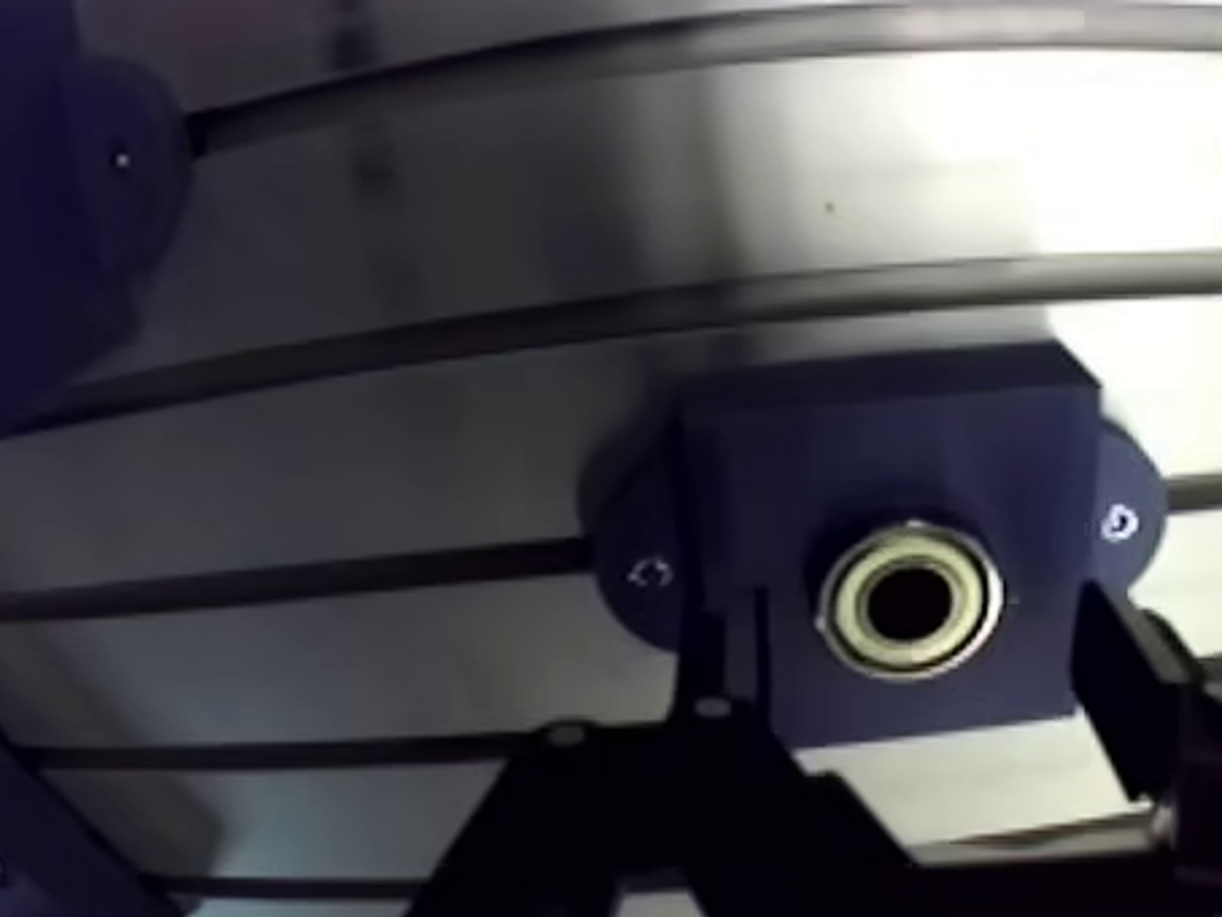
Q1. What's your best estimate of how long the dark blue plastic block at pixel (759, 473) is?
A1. 11.8cm.

